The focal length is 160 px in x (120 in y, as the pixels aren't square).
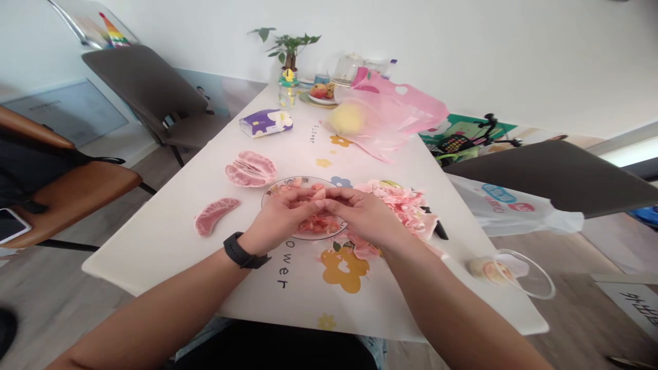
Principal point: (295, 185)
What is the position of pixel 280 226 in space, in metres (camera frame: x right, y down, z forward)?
(-0.020, 0.071, 0.210)

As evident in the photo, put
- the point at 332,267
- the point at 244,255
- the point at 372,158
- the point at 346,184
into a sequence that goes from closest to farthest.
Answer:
the point at 244,255 → the point at 332,267 → the point at 346,184 → the point at 372,158

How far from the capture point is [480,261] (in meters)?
0.320

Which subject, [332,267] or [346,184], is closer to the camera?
[332,267]

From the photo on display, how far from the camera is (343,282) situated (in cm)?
28.7

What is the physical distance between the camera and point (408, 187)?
48.6 centimetres

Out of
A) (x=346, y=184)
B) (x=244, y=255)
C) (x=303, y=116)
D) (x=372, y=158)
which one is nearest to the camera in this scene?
(x=244, y=255)

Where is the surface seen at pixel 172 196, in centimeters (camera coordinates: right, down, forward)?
(-28.1, 3.4, 36.3)

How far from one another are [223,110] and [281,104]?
0.872m

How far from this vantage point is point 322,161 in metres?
0.520

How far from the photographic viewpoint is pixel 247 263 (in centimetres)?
20.5

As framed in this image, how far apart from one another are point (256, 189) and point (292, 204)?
159 mm

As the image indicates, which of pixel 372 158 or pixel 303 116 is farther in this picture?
pixel 303 116

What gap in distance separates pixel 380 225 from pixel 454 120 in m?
1.623

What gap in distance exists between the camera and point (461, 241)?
14.54 inches

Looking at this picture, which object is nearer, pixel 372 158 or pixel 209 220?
pixel 209 220

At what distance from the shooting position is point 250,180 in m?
0.375

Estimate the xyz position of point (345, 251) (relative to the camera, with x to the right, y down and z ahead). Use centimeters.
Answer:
(10.1, 17.8, 32.6)

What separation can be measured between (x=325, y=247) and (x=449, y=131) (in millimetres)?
1668

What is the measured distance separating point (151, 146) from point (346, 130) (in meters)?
1.695

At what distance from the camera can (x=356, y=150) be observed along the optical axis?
1.917ft

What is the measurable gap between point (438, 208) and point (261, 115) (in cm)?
65.4

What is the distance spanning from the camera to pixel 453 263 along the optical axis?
1.104ft
